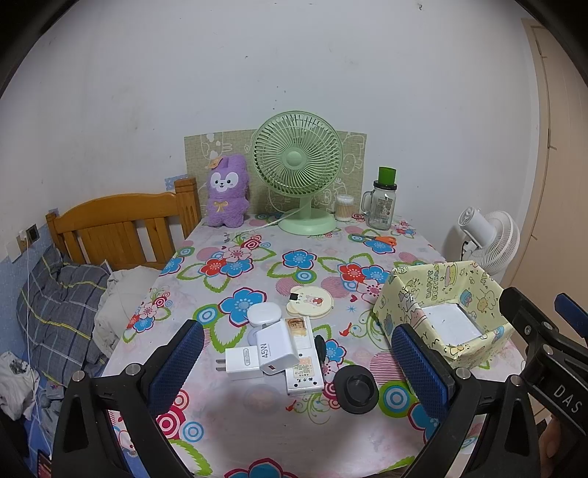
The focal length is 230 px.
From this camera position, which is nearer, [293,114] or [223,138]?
[293,114]

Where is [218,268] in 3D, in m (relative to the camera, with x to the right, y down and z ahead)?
(-0.169, 0.026, 0.472)

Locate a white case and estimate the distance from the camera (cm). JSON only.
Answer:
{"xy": [264, 314], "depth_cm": 34.0}

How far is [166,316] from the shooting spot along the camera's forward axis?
0.34m

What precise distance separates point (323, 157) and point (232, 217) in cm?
32.2

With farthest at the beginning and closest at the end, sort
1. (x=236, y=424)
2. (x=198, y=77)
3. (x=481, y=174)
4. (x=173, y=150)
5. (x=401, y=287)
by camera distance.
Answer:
(x=481, y=174) → (x=173, y=150) → (x=198, y=77) → (x=401, y=287) → (x=236, y=424)

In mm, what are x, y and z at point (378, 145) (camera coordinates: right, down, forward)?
(271, -371, 652)

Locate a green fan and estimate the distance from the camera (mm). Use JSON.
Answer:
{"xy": [297, 161], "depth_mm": 472}

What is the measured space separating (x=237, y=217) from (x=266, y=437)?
22.64 inches

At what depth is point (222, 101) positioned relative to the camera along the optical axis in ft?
1.82

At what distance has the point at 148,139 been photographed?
58.0cm

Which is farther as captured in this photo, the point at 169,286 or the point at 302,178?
the point at 302,178

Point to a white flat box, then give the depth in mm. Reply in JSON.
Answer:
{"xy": [303, 371], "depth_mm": 250}

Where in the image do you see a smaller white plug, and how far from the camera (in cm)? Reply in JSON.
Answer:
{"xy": [241, 361], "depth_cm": 25.5}

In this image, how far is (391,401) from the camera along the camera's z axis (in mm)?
222

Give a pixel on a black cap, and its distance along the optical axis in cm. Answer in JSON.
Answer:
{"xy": [356, 389], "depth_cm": 23.8}

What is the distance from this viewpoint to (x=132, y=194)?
0.65m

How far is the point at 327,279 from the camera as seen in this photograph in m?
0.44

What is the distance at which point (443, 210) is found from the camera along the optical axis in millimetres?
776

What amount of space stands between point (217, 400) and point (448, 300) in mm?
413

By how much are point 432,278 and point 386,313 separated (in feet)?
0.33

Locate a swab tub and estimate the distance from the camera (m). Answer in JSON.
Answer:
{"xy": [344, 207], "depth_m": 0.682}

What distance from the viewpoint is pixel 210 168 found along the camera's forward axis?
0.64 meters
